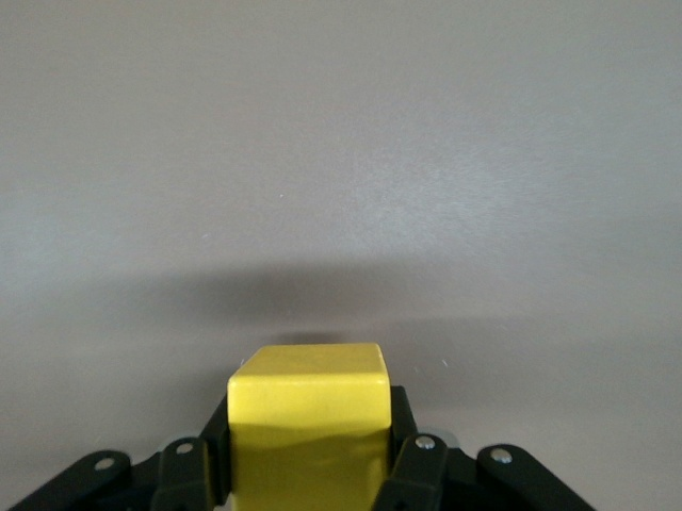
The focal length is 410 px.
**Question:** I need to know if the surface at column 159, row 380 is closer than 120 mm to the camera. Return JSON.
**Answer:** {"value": false}

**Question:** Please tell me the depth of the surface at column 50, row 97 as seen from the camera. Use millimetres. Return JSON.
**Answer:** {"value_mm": 231}

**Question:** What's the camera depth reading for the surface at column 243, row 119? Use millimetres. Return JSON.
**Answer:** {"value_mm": 225}

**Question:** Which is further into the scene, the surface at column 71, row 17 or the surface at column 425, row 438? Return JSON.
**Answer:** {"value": "surface at column 71, row 17"}

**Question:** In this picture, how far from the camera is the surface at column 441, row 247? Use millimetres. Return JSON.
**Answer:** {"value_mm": 222}

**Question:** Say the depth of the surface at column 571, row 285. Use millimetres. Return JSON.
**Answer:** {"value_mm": 219}

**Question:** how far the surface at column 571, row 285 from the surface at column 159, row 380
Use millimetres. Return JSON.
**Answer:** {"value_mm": 234}

